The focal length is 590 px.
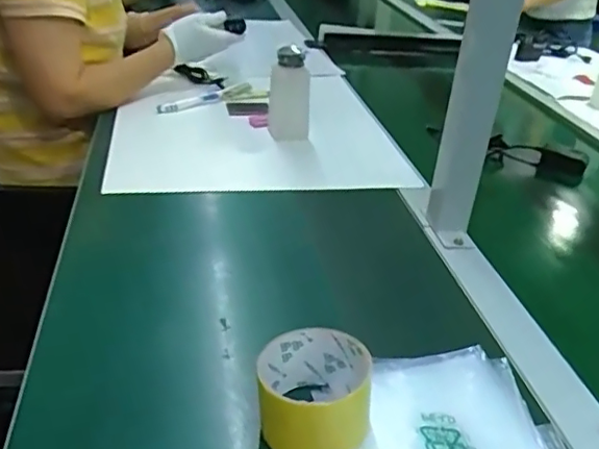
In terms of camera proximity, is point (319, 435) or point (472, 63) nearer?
point (319, 435)

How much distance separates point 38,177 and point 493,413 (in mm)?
848

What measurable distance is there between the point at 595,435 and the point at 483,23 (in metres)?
0.398

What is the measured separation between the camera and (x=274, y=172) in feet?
3.358

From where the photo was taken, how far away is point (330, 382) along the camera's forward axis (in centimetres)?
46.9

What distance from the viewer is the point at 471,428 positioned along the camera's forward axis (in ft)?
1.438

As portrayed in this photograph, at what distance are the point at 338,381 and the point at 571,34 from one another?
1.812m

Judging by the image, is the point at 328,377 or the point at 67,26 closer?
the point at 328,377

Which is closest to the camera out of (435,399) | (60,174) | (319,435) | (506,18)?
(319,435)

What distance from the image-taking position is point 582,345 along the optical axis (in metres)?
0.967

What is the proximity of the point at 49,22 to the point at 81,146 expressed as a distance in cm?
22.3

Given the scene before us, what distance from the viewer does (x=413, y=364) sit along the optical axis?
500mm

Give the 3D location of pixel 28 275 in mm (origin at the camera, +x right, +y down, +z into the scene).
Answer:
(-442, 84, 1006)

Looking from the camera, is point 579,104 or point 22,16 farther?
point 579,104

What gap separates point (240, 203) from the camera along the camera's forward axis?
745 millimetres

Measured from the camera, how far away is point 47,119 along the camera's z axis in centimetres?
96.8

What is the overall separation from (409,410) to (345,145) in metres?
0.738

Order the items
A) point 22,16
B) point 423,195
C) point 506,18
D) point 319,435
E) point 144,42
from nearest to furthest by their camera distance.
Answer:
point 319,435 < point 506,18 < point 423,195 < point 22,16 < point 144,42

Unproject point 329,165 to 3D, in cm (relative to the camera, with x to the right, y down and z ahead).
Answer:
(6.0, -11.6, 115.4)

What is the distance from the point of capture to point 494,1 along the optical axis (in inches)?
22.82

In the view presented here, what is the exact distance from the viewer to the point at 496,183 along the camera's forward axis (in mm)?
1020

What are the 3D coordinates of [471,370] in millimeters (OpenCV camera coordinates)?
(146, 124, 489)

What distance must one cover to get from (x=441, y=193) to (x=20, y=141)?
2.357ft
